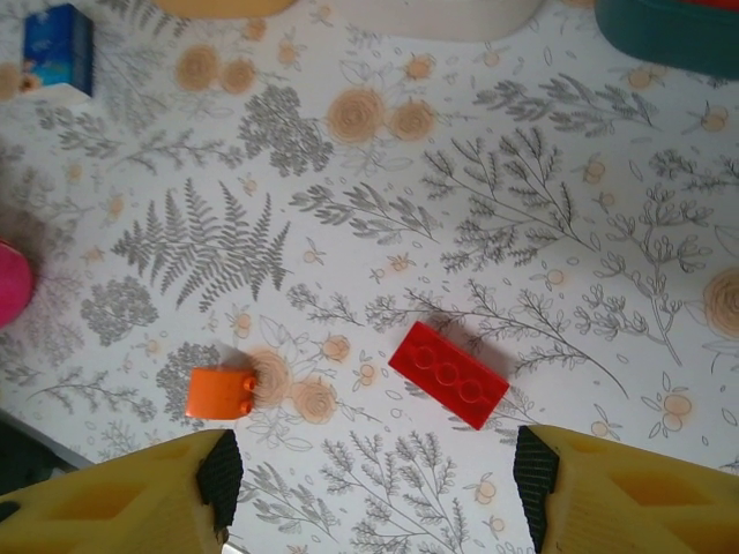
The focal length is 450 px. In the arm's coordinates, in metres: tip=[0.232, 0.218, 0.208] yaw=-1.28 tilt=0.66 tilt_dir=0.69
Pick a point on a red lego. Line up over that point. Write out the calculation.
Red lego: at (424, 358)
Going straight down, the gripper lands at: (462, 385)
Offset right in the picture: about -0.021 m
Offset up in the picture: about 0.016 m
Picture right, in the arm's axes = (cos(yaw), sin(yaw)) = (cos(-1.28), sin(-1.28)) = (0.287, -0.958)
Picture up, in the arm's axes = (-sin(yaw), cos(yaw)) = (0.958, 0.287)
Move = offset right * picture right + offset up * picture up = -0.021 * (0.287, -0.958) + 0.016 * (0.958, 0.287) = (0.009, 0.025) m
Goal = tip + move = (0.232, 0.218) + (0.009, 0.025) = (0.241, 0.243) m
Distance to move = sqrt(0.009^2 + 0.025^2) = 0.027 m
Already lined up (within 0.02 m)? 0.027 >= 0.02, so no
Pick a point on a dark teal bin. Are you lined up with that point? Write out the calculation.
Dark teal bin: at (694, 37)
Going straight down, the gripper lands at: (462, 385)
Offset right in the picture: about 0.125 m
Offset up in the picture: about 0.171 m
Picture right, in the arm's axes = (cos(yaw), sin(yaw)) = (cos(-1.28), sin(-1.28)) = (0.287, -0.958)
Picture up, in the arm's axes = (-sin(yaw), cos(yaw)) = (0.958, 0.287)
Move = offset right * picture right + offset up * picture up = 0.125 * (0.287, -0.958) + 0.171 * (0.958, 0.287) = (0.200, -0.071) m
Goal = tip + move = (0.232, 0.218) + (0.200, -0.071) = (0.432, 0.147) m
Distance to move = sqrt(0.200^2 + (-0.071)^2) = 0.212 m
Lined up (within 0.02 m)? 0.212 >= 0.02, so no
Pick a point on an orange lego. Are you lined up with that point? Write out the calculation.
Orange lego: at (222, 391)
Going straight down, the gripper lands at: (462, 385)
Offset right in the picture: about -0.155 m
Offset up in the picture: about -0.005 m
Picture right, in the arm's axes = (cos(yaw), sin(yaw)) = (cos(-1.28), sin(-1.28)) = (0.287, -0.958)
Picture up, in the arm's axes = (-sin(yaw), cos(yaw)) = (0.958, 0.287)
Move = offset right * picture right + offset up * picture up = -0.155 * (0.287, -0.958) + (-0.005) * (0.958, 0.287) = (-0.049, 0.147) m
Goal = tip + move = (0.232, 0.218) + (-0.049, 0.147) = (0.183, 0.365) m
Distance to move = sqrt((-0.049)^2 + 0.147^2) = 0.155 m
Lined up (within 0.02 m)? 0.155 >= 0.02, so no
